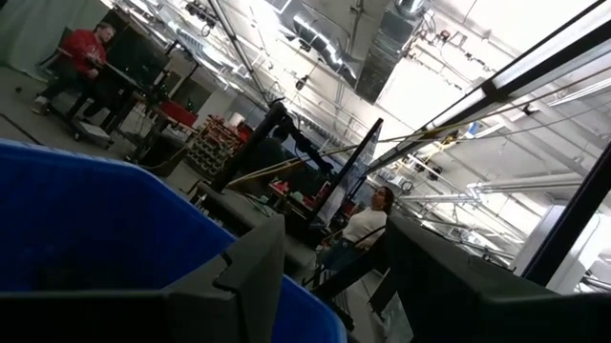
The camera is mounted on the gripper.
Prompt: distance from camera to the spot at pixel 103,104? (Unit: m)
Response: 3.500 metres

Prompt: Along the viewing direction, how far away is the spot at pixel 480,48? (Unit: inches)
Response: 98.4 inches

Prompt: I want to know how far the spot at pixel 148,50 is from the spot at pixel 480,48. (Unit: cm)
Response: 367.3 centimetres

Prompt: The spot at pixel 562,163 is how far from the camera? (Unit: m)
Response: 2.840 metres

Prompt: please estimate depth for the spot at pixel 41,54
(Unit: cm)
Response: 376.2 centimetres

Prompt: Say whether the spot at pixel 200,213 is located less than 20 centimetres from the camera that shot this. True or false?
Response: false

